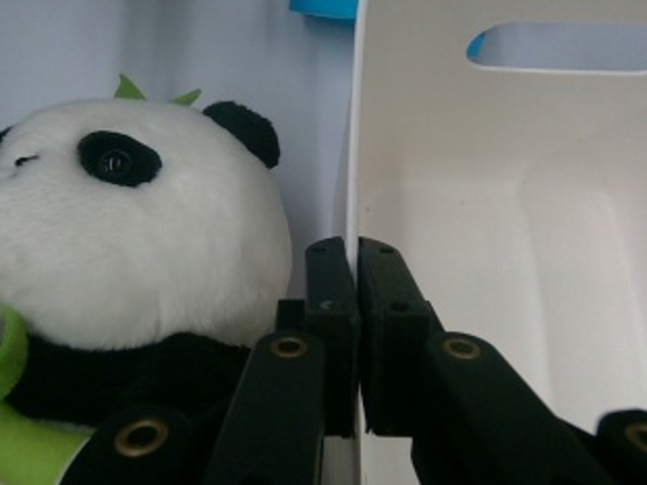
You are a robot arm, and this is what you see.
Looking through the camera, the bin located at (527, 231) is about 25 cm away.
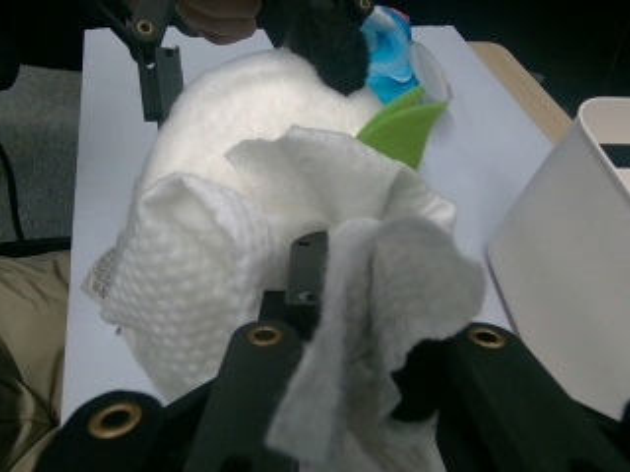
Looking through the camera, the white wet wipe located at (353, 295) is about 8 cm away.
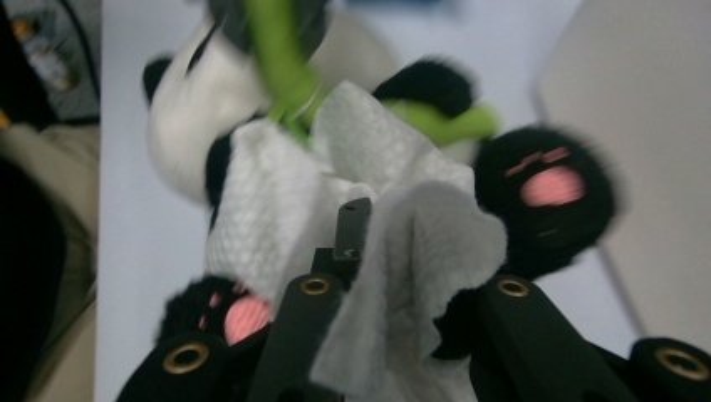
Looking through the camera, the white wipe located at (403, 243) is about 8 cm away.
